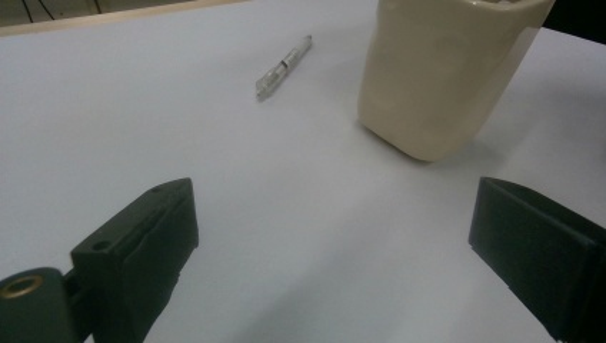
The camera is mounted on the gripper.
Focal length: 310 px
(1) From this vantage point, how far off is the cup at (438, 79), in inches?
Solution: About 7.0 in
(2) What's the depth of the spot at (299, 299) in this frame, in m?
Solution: About 0.147 m
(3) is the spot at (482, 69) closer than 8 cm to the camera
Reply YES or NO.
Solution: NO
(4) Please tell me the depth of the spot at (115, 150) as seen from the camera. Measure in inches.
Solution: About 8.2 in
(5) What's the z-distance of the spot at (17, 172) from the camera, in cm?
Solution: About 18.9 cm
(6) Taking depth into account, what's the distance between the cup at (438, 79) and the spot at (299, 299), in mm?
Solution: About 142 mm
